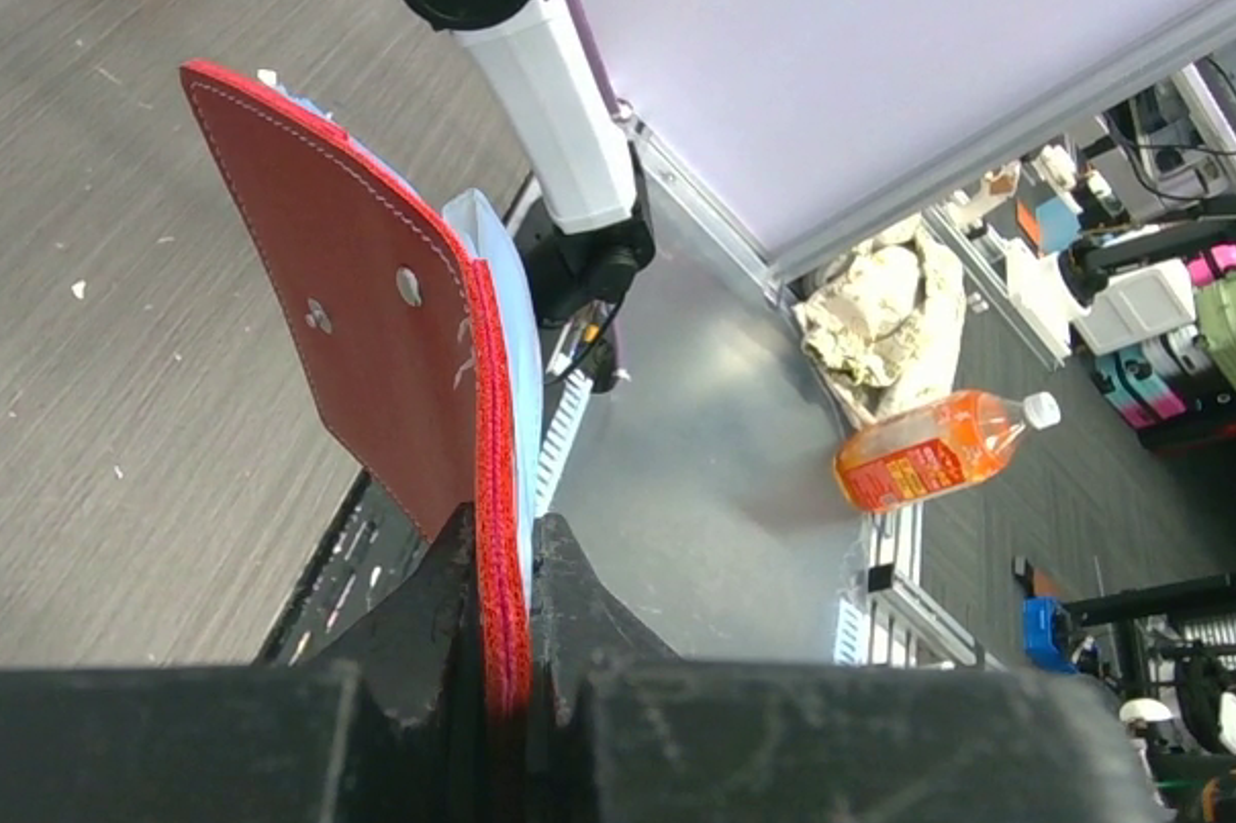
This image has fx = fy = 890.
<question>From this photo, how wide is the orange bottle at x=922, y=456? [centimeters]</question>
<answer>8.4 centimetres</answer>
<question>Can you tell me which is farther away, the orange bottle at x=922, y=456 or the red cover at x=399, y=360?</question>
<answer>the orange bottle</answer>
<question>How far apart, point to point, are the orange bottle at x=922, y=456 and the red cover at x=399, y=360? [centimeters]</question>
<answer>78.0 centimetres</answer>
